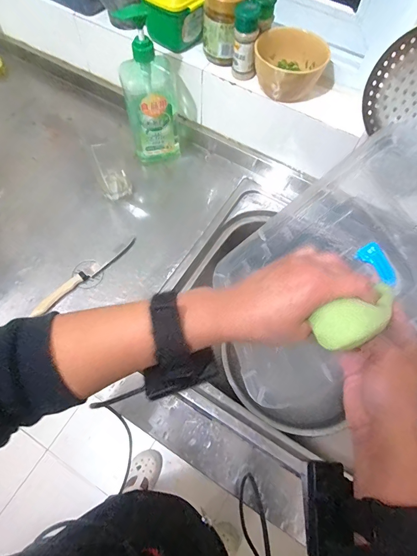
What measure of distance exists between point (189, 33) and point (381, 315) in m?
0.607

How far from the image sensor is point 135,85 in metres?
0.582

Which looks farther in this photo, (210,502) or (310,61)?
(210,502)

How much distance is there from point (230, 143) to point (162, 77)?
176 millimetres

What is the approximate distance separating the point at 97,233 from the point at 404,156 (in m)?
0.521

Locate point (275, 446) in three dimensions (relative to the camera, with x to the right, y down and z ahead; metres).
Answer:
(0.097, 0.246, 0.492)

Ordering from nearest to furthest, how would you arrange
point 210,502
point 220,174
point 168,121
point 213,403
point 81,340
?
1. point 81,340
2. point 213,403
3. point 168,121
4. point 220,174
5. point 210,502

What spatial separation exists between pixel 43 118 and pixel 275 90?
0.575 metres

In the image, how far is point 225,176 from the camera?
74.3cm

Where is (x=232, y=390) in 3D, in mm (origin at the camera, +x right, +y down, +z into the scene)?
(45, 209, 627)

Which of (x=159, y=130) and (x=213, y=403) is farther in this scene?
(x=159, y=130)

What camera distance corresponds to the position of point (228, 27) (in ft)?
1.816

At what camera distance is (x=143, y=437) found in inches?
47.49

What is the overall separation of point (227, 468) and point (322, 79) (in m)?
0.633

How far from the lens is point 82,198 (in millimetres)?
697

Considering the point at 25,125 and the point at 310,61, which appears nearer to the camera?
the point at 310,61

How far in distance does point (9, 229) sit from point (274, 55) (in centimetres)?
58.0

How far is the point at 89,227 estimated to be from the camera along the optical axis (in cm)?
65.8

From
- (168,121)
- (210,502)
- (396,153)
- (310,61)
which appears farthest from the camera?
(210,502)

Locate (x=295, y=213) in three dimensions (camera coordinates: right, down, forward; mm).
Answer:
(99, -74, 387)

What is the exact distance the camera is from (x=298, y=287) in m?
0.259

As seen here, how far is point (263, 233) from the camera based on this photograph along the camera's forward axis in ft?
1.337

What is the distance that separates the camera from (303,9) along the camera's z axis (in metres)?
0.576
